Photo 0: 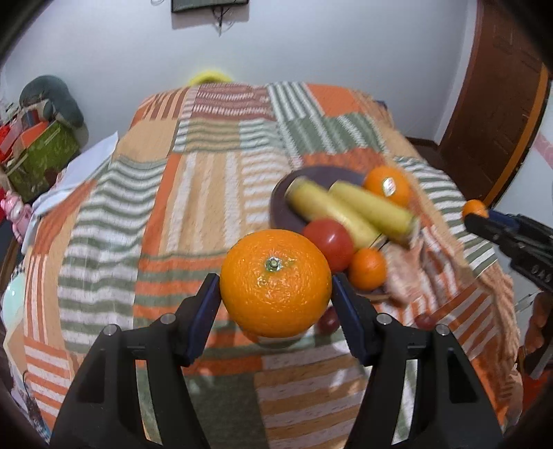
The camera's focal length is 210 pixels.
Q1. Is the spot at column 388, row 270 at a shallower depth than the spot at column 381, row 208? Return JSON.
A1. {"result": true}

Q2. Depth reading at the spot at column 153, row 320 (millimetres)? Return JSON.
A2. {"result_mm": 152}

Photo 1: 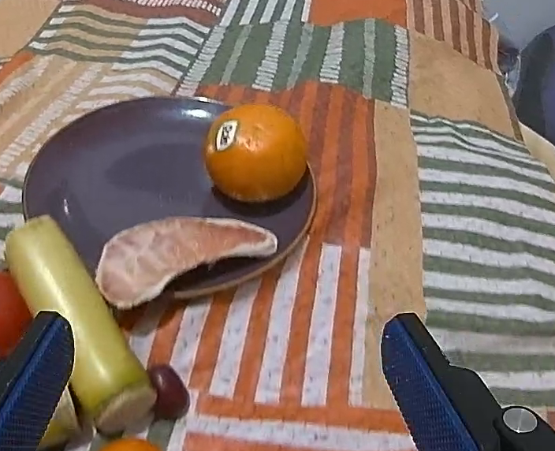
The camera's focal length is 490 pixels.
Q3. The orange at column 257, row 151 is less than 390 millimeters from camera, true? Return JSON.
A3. {"result": true}

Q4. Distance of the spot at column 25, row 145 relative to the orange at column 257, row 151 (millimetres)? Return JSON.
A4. {"result_mm": 196}

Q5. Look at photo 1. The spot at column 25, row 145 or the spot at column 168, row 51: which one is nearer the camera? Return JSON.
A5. {"result": "spot at column 25, row 145"}

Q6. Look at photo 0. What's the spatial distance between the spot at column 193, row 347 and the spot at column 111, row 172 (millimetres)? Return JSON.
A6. {"result_mm": 291}

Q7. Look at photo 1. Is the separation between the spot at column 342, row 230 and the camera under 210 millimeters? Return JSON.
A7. {"result": false}

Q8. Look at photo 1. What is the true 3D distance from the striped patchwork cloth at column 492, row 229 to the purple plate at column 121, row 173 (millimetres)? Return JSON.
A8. {"result_mm": 267}

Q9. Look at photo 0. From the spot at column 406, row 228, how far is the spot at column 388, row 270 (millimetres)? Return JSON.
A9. {"result_mm": 46}

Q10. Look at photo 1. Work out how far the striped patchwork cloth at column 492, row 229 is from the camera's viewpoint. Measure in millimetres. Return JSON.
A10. {"result_mm": 321}

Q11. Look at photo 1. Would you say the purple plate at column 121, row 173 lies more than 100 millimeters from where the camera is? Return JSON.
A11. {"result": true}

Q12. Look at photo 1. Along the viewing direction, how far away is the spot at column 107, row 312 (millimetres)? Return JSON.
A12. {"result_mm": 224}

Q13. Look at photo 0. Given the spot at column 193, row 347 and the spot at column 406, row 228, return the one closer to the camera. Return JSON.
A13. {"result": "spot at column 193, row 347"}

